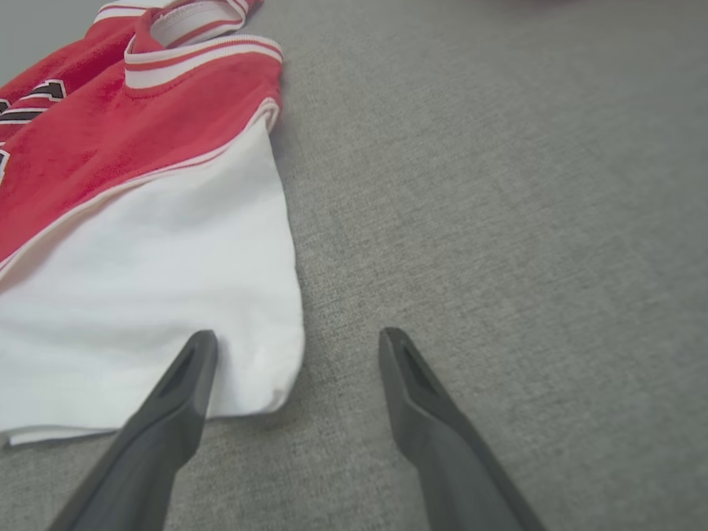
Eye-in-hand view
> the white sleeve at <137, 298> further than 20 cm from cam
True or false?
False.
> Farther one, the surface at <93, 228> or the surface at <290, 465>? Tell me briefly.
the surface at <93, 228>
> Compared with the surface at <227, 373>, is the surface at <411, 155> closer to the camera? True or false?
False.
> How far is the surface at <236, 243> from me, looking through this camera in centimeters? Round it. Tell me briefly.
That's 12 cm.
